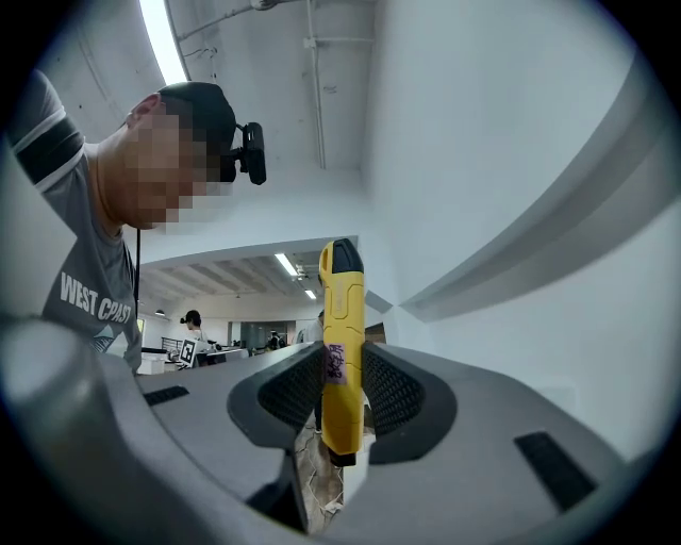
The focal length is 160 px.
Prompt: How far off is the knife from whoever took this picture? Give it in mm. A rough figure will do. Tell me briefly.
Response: The knife is at a depth of 106 mm.

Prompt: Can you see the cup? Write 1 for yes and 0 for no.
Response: 0

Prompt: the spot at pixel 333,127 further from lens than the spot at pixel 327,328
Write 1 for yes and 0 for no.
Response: 1

